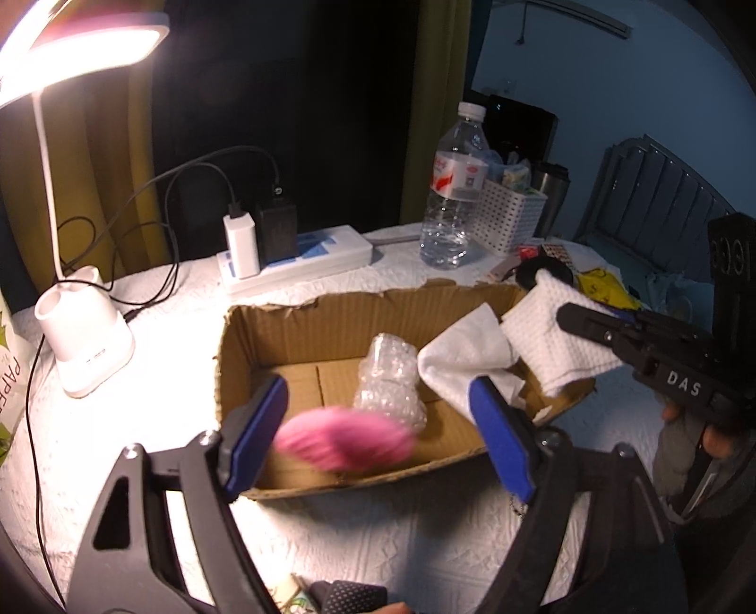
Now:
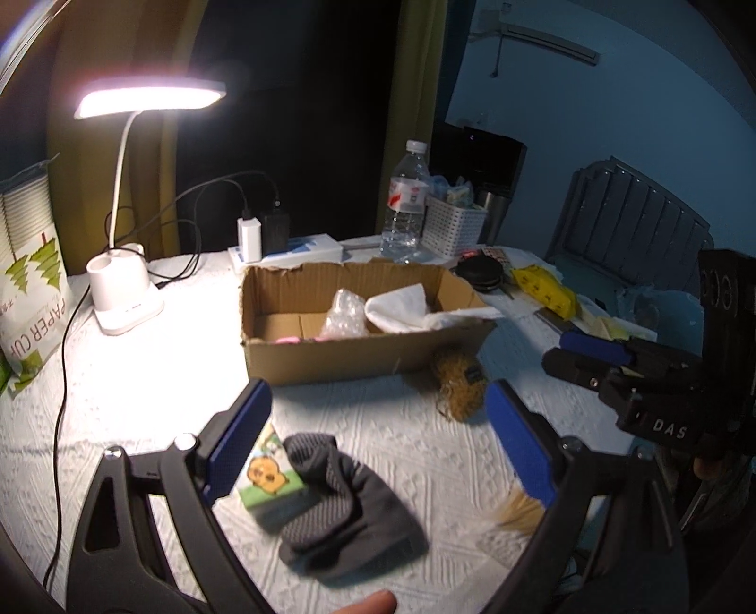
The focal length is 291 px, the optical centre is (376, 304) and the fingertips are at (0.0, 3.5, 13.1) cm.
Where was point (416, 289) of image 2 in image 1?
[487, 319]
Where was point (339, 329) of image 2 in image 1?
[382, 409]
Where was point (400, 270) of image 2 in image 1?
[464, 295]
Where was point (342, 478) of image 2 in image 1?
out of view
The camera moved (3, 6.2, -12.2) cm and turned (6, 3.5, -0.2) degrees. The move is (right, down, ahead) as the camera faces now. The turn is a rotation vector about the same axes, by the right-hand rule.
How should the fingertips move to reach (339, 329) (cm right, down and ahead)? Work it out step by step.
Match in image 1: (382, 409)
Lens distortion: small
Corrected for the turn = (382, 409) rotated by (-6, -3.5, 0.2) degrees = (364, 445)
Disparity in y = 445 - 329 = 116 px
Pixels from centre = 445 - 304 = 141 px
Depth = (focal length * move down - pixels from centre * move ahead) / disparity = (291 * 6.2 - 141 * (-12.2)) / 116 = (1804.2 - (-1720.2)) / 116 = 3524.4 / 116 = 30.4 cm
Right of the camera = (x - centre x) * depth / focal length = (339 - 376) * 30.4 / 291 = -3.9 cm
Down from the camera = (y - centre y) * depth / focal length = (329 - 304) * 30.4 / 291 = 2.6 cm
Offset = (right, down, depth) - fingertips = (-3.9, 2.6, 30.4) - (0.0, 3.5, 13.1) = (-3.9, -0.9, 17.3) cm
Between the fingers? no
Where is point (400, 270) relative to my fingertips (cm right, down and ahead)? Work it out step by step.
Match in image 1: (464, 295)
Lens distortion: small
Corrected for the turn = (464, 295) rotated by (-6, -3.5, 0.2) degrees = (445, 326)
Disparity in y = 326 - 270 = 56 px
Pixels from centre = 326 - 304 = 22 px
Depth = (focal length * move down - pixels from centre * move ahead) / disparity = (291 * 6.2 - 22 * (-12.2)) / 56 = (1804.2 - (-268.4)) / 56 = 2072.6 / 56 = 37.0 cm
Right of the camera = (x - centre x) * depth / focal length = (400 - 376) * 37.0 / 291 = 3.1 cm
Down from the camera = (y - centre y) * depth / focal length = (270 - 304) * 37.0 / 291 = -4.3 cm
Offset = (right, down, depth) - fingertips = (3.1, -4.3, 37.0) - (0.0, 3.5, 13.1) = (3.1, -7.8, 23.9) cm
Between the fingers? no
